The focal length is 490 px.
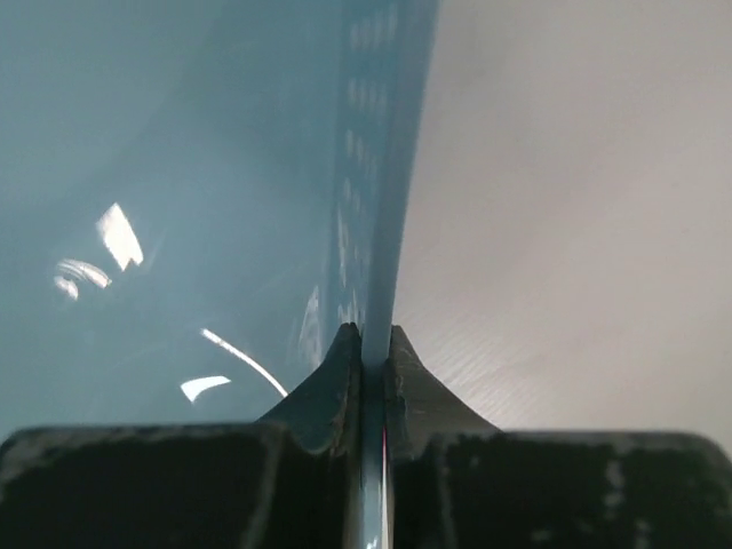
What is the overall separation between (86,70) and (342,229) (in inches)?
3.74

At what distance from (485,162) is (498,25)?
48 mm

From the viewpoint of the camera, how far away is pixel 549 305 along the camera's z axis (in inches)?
8.69

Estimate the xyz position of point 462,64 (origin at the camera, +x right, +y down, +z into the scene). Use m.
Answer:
(0.034, -0.075, 0.174)

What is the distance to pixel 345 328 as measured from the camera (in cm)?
13.7

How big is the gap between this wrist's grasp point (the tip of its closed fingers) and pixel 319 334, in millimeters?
57

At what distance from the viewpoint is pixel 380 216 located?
0.19 meters

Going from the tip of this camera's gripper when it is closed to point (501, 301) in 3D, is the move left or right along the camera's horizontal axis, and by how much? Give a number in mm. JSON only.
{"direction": "right", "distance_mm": 57}

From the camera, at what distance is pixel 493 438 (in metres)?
0.03

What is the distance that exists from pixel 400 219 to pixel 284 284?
2.03 inches

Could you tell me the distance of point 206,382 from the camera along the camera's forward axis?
200 mm

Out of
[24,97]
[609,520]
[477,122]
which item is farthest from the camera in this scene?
[477,122]

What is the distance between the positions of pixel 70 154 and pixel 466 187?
0.14 m

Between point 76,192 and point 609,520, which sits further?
point 76,192

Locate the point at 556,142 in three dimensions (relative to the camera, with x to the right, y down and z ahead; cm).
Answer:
(7.5, -5.2, 19.2)

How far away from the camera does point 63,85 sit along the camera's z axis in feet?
0.49

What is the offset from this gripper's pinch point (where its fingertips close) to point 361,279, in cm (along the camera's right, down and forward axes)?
(-0.4, -1.6, 4.6)

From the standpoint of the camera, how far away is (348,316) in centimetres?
20.1

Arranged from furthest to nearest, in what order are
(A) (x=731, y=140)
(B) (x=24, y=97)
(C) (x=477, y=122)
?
(A) (x=731, y=140), (C) (x=477, y=122), (B) (x=24, y=97)

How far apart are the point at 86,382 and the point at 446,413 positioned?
16.4cm

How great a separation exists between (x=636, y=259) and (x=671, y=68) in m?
0.08

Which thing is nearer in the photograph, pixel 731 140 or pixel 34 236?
pixel 34 236

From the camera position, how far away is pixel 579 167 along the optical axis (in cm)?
19.8

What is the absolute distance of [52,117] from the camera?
153 millimetres

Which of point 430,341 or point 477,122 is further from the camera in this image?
point 430,341

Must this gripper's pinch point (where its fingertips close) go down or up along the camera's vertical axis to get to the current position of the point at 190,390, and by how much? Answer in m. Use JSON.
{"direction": "down", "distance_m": 0.029}

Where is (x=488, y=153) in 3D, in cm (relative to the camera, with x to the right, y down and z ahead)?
(4.7, -4.6, 18.8)
